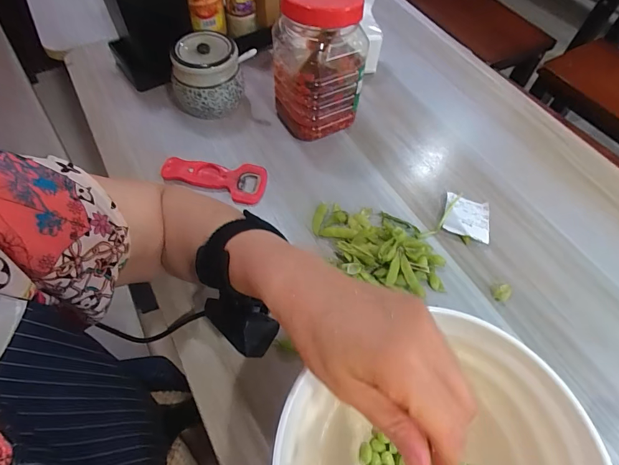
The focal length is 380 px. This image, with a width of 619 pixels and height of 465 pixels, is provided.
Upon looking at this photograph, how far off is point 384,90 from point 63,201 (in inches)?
19.06

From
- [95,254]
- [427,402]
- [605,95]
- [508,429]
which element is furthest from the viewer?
[605,95]

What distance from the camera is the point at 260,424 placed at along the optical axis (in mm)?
327

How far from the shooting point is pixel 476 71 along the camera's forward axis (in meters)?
0.61

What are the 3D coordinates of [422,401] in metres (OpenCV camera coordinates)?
(0.052, 0.078, 0.174)

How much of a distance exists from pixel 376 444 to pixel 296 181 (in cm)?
29.6

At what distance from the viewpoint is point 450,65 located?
619 millimetres

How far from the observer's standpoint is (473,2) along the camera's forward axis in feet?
3.97

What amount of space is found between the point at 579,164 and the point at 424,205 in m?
0.24

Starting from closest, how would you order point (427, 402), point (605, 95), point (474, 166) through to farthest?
point (427, 402) → point (474, 166) → point (605, 95)

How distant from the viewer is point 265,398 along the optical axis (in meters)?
0.34

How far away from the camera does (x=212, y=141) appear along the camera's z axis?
1.661 ft

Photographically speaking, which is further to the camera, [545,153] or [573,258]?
[545,153]

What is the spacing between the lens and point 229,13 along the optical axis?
0.57m

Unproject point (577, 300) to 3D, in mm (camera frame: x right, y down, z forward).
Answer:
(299, 75, 420)

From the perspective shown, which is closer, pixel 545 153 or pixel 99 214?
pixel 99 214

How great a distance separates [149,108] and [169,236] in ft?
1.00

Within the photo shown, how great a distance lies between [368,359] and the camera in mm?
183

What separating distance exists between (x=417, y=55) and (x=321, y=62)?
0.920 feet

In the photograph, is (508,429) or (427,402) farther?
(508,429)

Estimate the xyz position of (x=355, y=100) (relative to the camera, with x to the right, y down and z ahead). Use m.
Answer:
(0.059, -0.172, 0.489)

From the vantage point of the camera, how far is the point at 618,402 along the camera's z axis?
14.20 inches

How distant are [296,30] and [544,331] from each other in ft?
1.38
